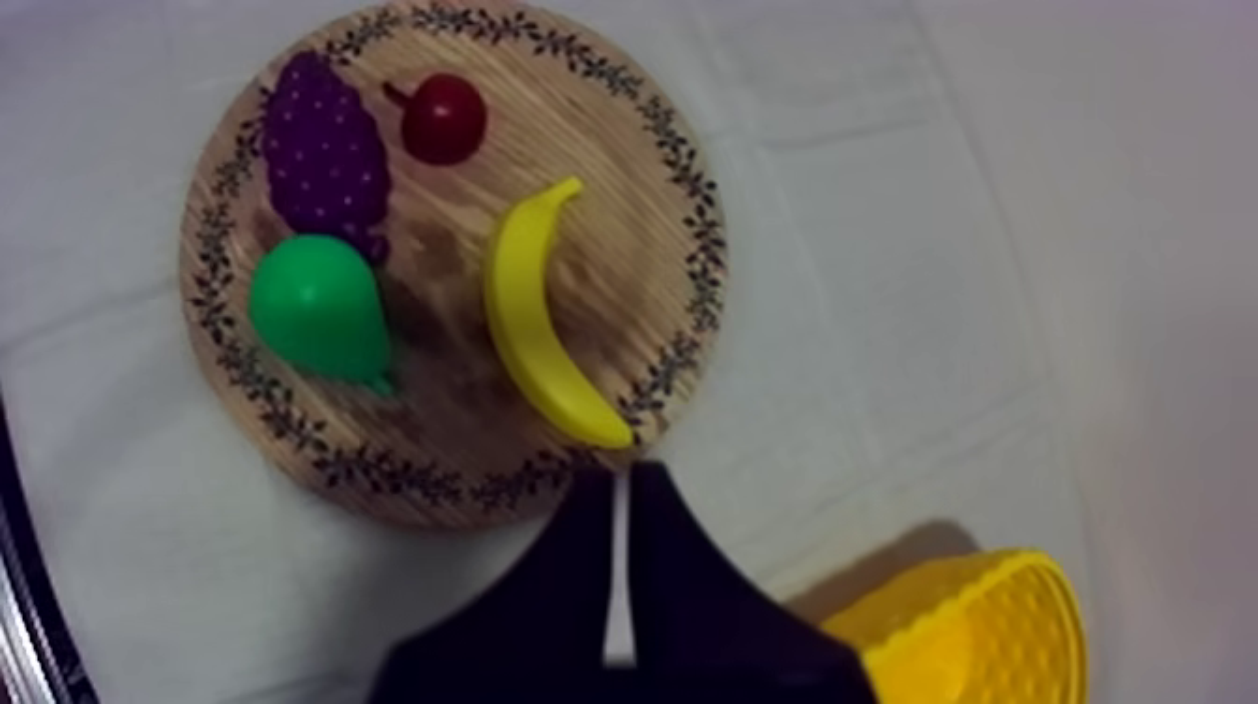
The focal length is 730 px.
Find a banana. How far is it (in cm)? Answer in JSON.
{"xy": [553, 382], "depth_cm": 34.9}
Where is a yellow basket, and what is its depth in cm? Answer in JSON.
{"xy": [963, 633], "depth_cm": 45.1}
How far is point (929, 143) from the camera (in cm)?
49.6
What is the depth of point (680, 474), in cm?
40.4
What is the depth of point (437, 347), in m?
0.37
